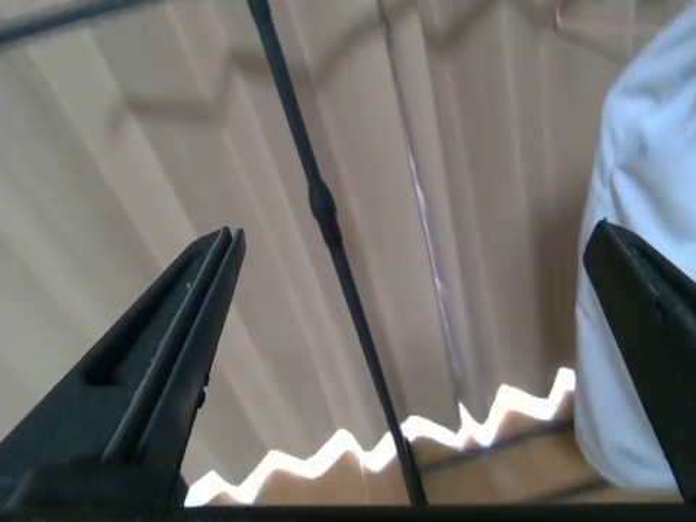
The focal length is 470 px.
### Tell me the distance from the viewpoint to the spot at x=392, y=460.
1.245 m

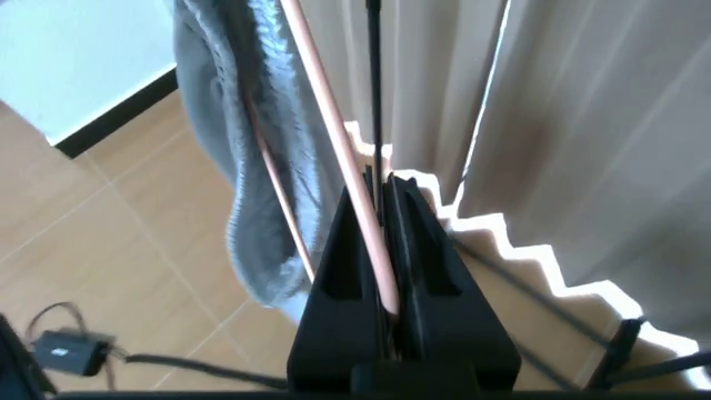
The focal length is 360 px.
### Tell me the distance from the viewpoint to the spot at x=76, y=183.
1.497 m

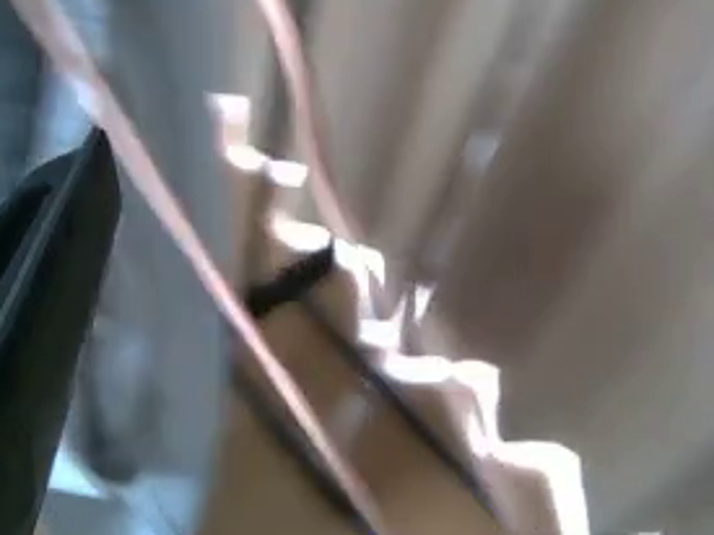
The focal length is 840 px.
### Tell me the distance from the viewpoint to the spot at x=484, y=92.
0.905 m

